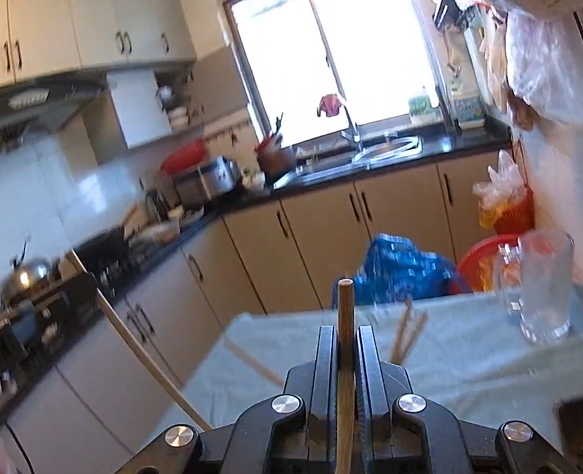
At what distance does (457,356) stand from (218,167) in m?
1.571

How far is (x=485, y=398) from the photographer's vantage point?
34.9 cm

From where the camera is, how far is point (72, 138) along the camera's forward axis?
5.006 feet

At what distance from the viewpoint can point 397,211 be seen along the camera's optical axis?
4.728 ft

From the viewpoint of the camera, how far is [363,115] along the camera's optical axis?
1.907 meters

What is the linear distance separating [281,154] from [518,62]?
5.039ft

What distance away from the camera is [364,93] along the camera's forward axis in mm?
1855

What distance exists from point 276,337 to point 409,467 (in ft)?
2.023

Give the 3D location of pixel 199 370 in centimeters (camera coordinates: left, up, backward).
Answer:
(18.9, -26.2, -63.1)

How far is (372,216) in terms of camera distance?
58.72 inches

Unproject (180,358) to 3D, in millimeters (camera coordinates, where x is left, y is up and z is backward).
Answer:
(481, -500, -1330)

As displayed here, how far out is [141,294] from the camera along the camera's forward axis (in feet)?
4.026

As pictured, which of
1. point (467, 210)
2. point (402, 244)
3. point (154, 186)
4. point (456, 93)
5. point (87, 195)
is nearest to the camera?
point (402, 244)

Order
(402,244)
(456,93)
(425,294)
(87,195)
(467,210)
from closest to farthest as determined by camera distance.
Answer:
1. (425,294)
2. (402,244)
3. (467,210)
4. (456,93)
5. (87,195)

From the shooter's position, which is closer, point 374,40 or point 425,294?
point 425,294

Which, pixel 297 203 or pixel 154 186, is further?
pixel 154 186

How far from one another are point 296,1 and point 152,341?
200.7 centimetres

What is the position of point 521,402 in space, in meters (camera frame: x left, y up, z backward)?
(-0.276, -0.206, -0.314)

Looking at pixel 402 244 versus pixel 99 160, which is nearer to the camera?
pixel 402 244

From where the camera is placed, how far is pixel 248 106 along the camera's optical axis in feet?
6.695

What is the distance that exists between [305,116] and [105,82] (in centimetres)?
122.1

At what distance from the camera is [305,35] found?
6.033 feet

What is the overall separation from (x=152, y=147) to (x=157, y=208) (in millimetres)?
469
